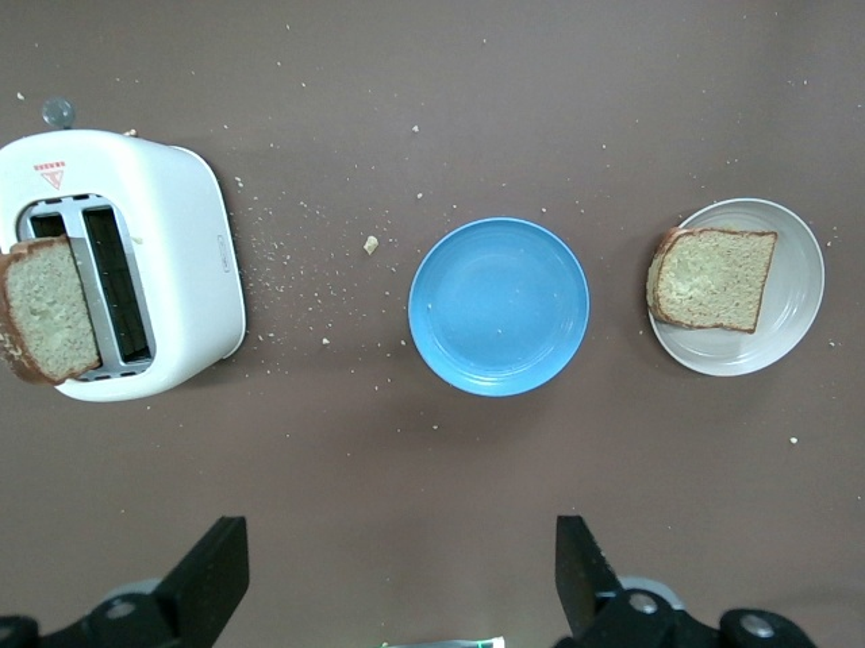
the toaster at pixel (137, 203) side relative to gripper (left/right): left
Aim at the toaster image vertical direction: up
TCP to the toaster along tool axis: 10.2 inches
